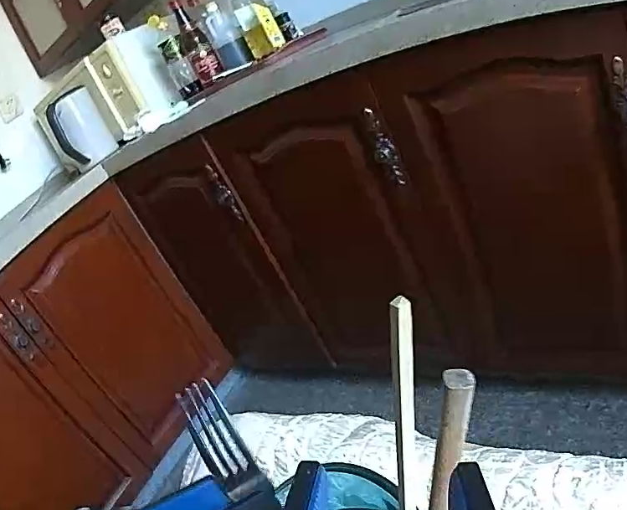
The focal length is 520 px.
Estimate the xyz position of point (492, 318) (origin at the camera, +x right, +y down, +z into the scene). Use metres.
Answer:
(0.342, 0.117, 0.942)

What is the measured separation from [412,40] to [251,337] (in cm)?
94.9

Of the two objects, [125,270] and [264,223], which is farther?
[125,270]

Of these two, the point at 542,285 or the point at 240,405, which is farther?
the point at 240,405

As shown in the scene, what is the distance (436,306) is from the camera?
3.280 feet

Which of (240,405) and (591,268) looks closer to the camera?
(591,268)

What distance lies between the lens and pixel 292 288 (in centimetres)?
118.6

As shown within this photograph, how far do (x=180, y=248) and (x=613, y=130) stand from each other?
1.035 m

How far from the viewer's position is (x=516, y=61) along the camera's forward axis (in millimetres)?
649

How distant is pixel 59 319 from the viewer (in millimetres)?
1130

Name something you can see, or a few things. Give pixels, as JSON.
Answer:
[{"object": "wooden stick", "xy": [444, 463]}]

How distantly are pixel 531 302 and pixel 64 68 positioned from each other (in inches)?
69.68

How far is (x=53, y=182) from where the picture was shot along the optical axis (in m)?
1.583

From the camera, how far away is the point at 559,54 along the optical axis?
23.93 inches

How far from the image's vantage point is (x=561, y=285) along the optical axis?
0.816 meters

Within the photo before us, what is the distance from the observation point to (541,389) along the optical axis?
0.991 m

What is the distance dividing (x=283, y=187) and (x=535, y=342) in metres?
0.577

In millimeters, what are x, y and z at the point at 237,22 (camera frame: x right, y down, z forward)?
(-206, -602, 1223)
